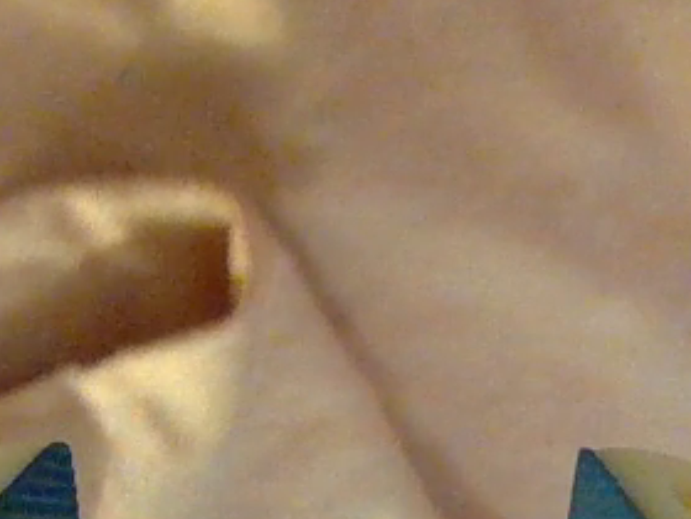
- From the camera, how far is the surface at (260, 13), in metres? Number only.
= 0.129
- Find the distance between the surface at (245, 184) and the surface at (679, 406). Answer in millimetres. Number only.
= 141
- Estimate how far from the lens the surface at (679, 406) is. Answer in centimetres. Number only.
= 24.0
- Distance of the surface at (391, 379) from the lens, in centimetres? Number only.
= 19.2
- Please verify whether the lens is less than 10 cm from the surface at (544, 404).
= no
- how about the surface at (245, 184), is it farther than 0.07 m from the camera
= yes
